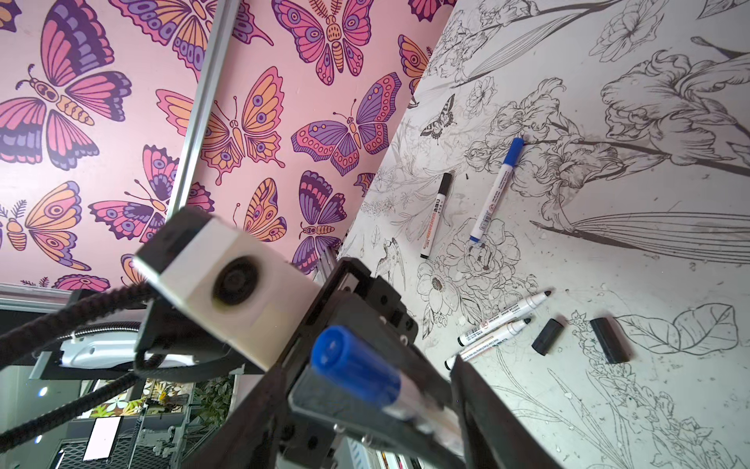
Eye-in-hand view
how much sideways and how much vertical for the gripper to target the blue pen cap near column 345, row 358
0.5 centimeters left, then 2.4 centimeters up
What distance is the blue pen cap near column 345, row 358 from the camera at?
approximately 7.4 centimeters
